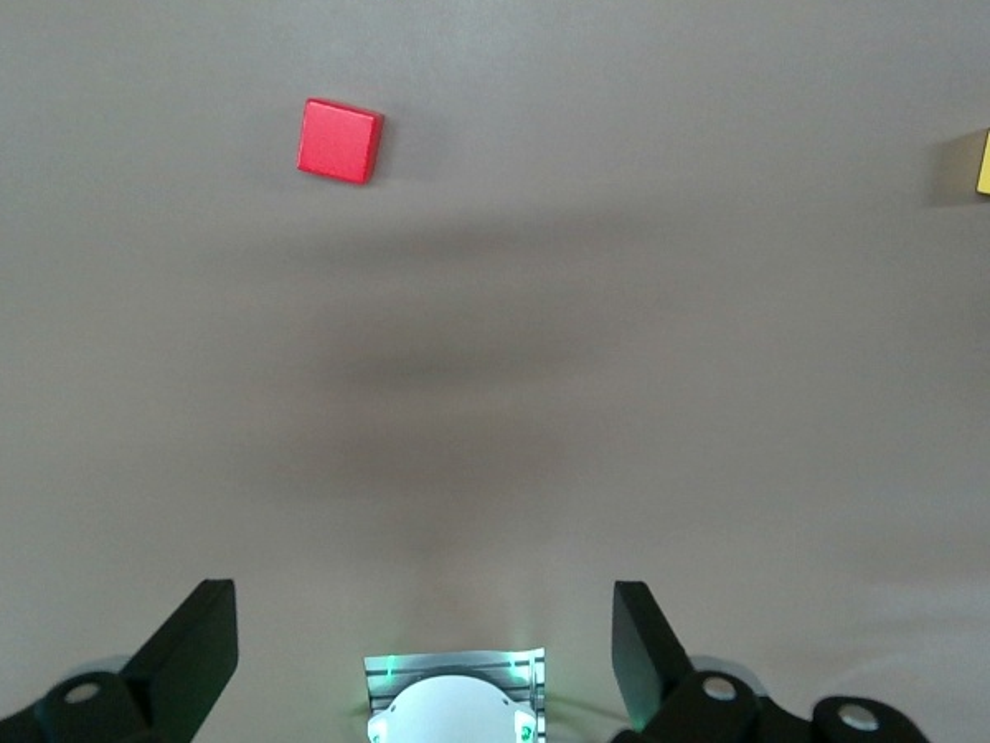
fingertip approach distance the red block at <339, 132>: 29.6 cm
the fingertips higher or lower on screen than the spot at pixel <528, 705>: higher
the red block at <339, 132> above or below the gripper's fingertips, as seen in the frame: above
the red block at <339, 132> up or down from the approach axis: up
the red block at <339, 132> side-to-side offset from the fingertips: left: 7.9 cm
